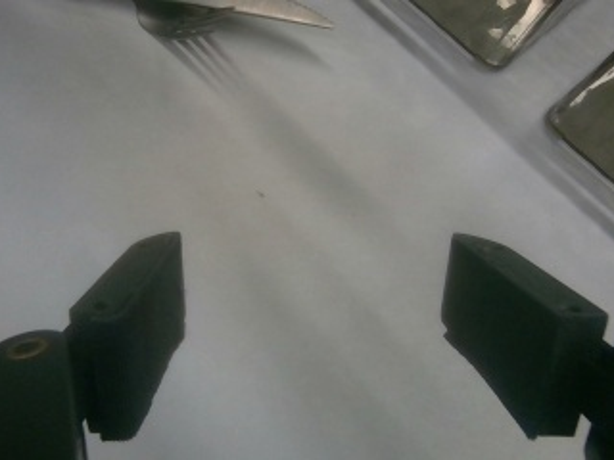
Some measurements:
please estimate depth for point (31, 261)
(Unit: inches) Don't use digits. Seven inches
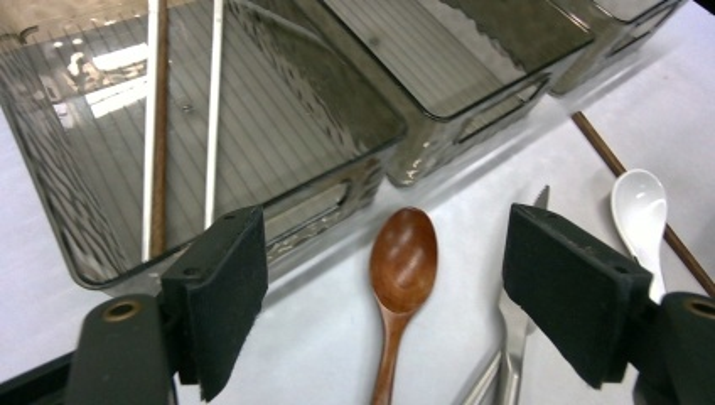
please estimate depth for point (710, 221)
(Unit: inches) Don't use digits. Eleven inches
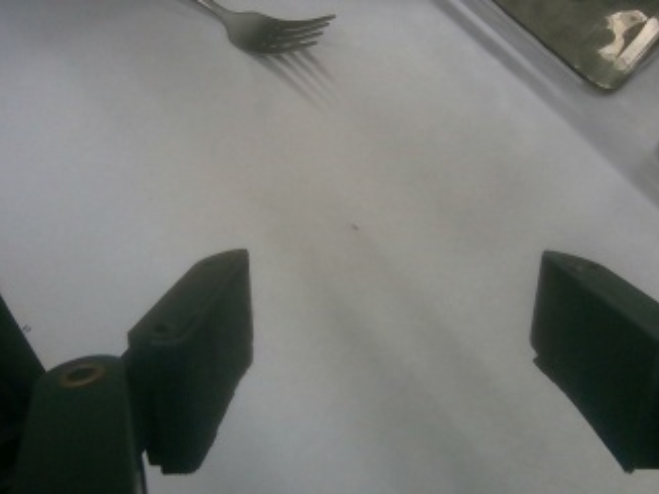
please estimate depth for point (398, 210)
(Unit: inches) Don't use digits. Eight inches
